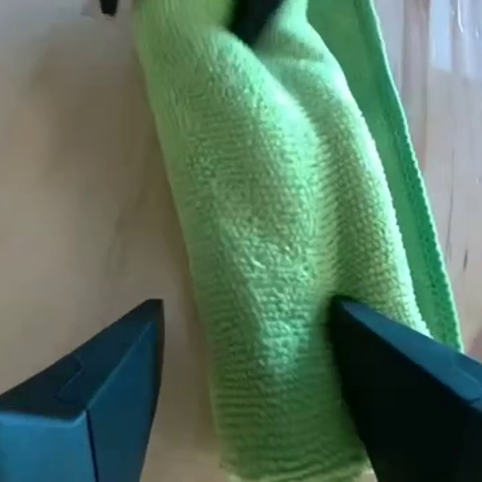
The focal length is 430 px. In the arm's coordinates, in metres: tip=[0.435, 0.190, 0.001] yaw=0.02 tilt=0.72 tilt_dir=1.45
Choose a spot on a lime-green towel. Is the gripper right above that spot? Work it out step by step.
Lime-green towel: pixel (293, 174)
Going straight down, the gripper lands at: (249, 316)
Offset right in the image ≈ 0.008 m
Offset up in the image ≈ 0.030 m
Image right, in the arm's axes = (cos(yaw), sin(yaw)) = (cos(0.02), sin(0.02)) = (1.000, 0.020)
Image up, in the arm's axes = (-sin(yaw), cos(yaw)) = (-0.020, 1.000)
Move = offset right × image right + offset up × image up = 0.008 × (1.000, 0.020) + 0.030 × (-0.020, 1.000) = (0.007, 0.030) m
Goal = tip + move = (0.435, 0.190) + (0.007, 0.030) = (0.442, 0.220) m
Distance to move = √(0.007² + 0.030²) = 0.031 m
Lined up (within 0.02 m)? 0.031 ≥ 0.02, so no
